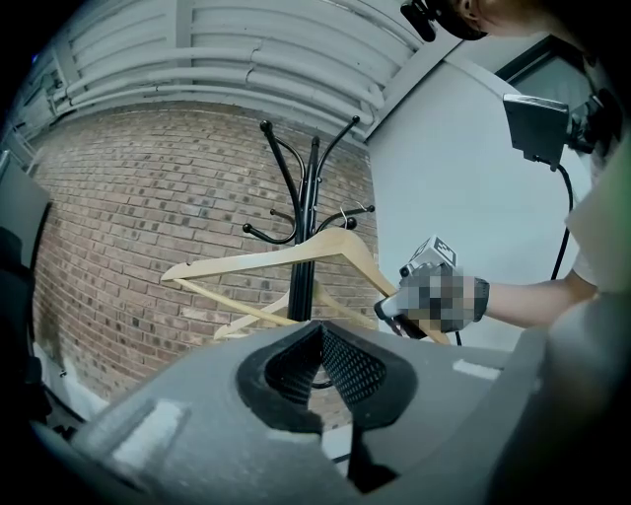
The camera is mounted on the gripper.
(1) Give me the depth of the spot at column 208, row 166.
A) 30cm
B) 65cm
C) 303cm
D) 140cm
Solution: B)
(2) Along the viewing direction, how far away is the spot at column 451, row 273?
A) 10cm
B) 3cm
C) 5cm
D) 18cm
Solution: D)
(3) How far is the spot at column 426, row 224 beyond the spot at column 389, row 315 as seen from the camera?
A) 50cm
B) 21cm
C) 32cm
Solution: A)
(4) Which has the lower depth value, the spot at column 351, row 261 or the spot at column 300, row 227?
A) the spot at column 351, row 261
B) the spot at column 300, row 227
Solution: A)
